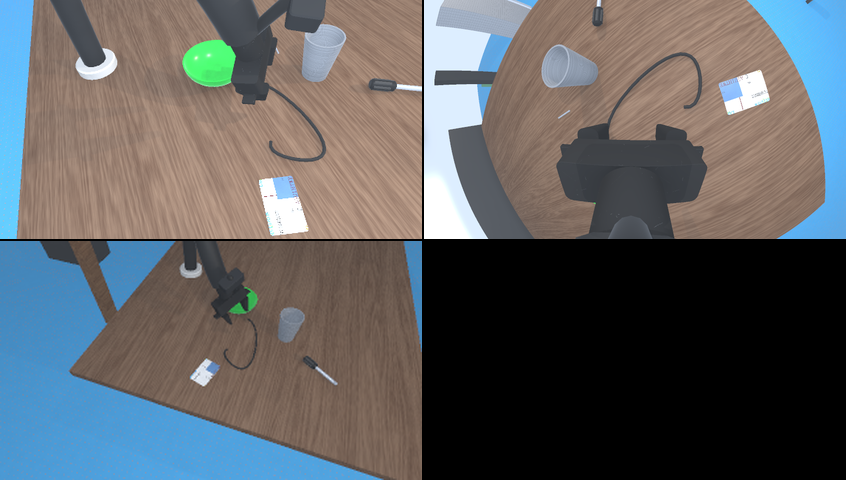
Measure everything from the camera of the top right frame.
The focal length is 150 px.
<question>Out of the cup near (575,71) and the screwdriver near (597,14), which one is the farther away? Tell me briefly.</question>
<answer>Looks like the screwdriver.</answer>
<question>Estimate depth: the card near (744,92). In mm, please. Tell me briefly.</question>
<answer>Depth: 203 millimeters.</answer>
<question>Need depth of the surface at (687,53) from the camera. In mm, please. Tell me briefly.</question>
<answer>Approximately 225 millimeters.</answer>
